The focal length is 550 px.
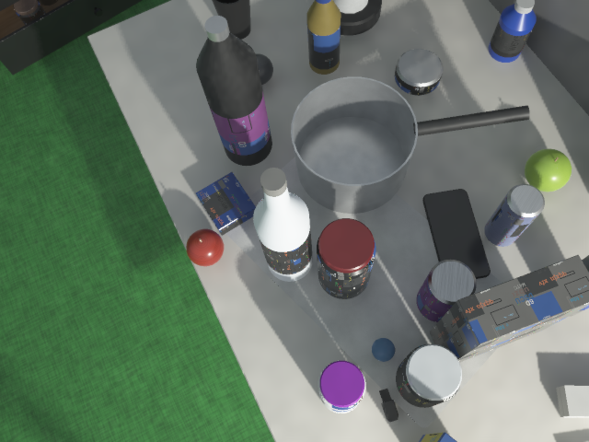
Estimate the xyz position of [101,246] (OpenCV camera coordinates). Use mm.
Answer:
(-578, 76, 1659)

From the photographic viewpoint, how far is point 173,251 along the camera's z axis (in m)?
1.64

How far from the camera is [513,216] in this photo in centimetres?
80.3

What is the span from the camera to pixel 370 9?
3.495 feet

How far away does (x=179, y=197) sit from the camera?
977mm

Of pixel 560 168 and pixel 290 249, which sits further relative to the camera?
pixel 560 168

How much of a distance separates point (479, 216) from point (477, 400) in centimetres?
29.6

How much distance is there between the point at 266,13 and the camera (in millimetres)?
1122

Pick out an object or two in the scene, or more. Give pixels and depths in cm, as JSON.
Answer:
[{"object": "bottle", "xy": [234, 94], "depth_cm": 79.3}, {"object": "pot", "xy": [365, 141], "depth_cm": 99.2}, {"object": "can", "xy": [418, 72], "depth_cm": 100.5}, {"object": "box", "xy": [226, 203], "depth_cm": 93.7}]

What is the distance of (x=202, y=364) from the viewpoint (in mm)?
1511

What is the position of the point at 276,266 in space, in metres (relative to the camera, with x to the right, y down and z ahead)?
(-0.027, 0.069, 0.842)

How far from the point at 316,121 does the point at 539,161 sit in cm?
37.9

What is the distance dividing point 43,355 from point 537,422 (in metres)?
1.29

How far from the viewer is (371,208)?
938 mm

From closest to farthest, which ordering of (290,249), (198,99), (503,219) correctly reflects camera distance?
1. (290,249)
2. (503,219)
3. (198,99)

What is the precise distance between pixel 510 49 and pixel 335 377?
2.223 ft

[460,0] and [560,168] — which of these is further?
[460,0]

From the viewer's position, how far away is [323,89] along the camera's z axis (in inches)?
36.25
